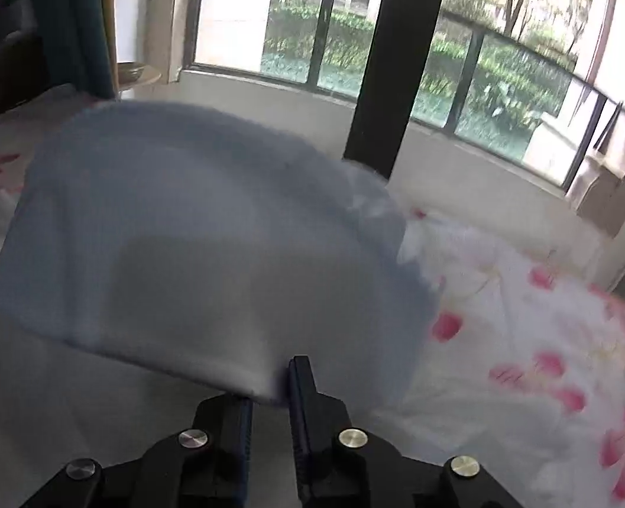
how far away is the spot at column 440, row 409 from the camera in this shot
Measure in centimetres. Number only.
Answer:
19.4
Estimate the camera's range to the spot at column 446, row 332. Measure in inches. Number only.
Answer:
9.8
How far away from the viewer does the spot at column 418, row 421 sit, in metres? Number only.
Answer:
0.185
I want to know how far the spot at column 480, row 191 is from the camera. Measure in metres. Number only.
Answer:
1.704
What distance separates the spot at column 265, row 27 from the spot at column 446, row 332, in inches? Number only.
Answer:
74.9
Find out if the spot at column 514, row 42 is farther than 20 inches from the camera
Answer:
Yep
